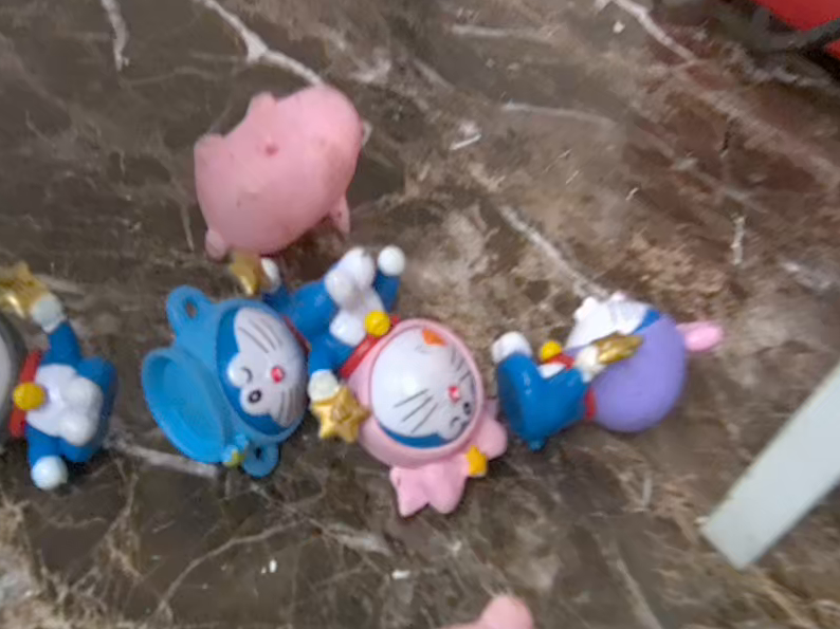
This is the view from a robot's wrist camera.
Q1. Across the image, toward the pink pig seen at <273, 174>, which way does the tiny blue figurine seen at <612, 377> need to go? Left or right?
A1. left

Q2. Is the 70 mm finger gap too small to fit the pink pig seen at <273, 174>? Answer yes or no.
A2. no

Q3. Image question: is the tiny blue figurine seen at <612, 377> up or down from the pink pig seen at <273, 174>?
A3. down

